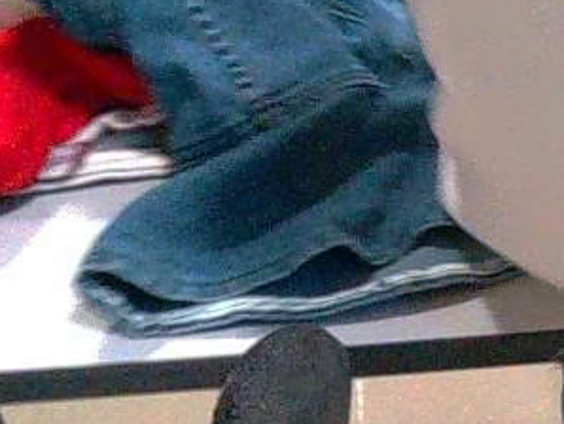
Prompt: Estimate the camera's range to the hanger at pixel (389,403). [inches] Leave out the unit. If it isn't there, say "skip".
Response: skip

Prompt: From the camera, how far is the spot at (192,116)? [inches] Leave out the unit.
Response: 13.5

